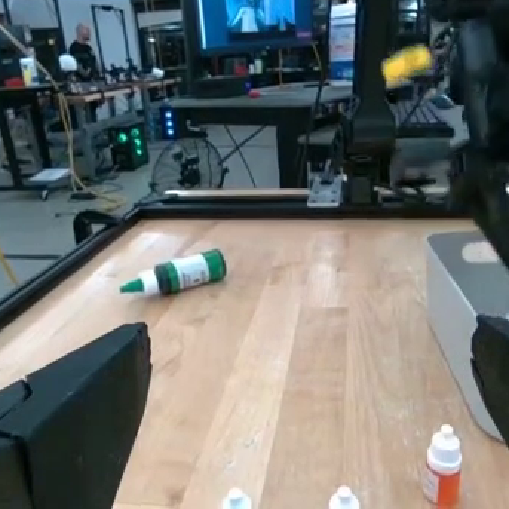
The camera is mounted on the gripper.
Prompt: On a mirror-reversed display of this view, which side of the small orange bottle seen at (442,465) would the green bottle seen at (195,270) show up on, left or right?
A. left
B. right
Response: B

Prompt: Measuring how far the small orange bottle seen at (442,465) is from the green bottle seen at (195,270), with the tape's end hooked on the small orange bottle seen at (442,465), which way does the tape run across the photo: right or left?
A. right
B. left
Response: B

